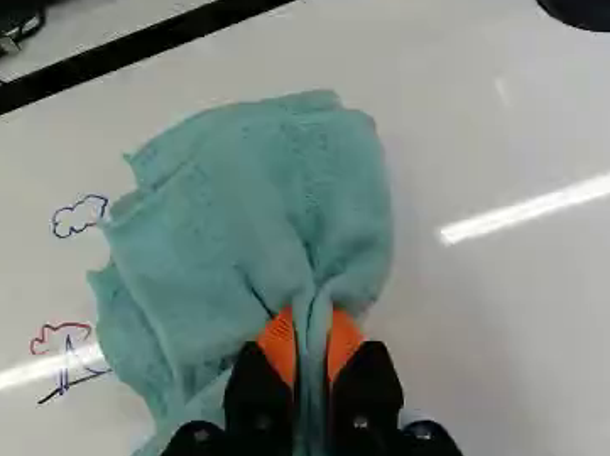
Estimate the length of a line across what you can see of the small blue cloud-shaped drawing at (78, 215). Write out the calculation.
Actual size ≈ 4.1 cm
Edge pixels: (52, 229), (107, 201)
Size in the image = √((107 − 52)² + (229 − 201)²) = 62 px
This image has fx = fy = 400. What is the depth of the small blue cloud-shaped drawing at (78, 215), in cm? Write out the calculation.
Depth = focal length × actual size ÷ size in the image = 400 × 4.1 ÷ 62 = 26.5 cm
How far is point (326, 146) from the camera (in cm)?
21.7
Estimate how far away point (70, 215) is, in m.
0.273
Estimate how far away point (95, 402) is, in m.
0.221
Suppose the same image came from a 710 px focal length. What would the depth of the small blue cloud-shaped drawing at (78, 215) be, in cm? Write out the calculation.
Depth = focal length × actual size ÷ size in the image = 710 × 4.1 ÷ 62 = 47.0 cm
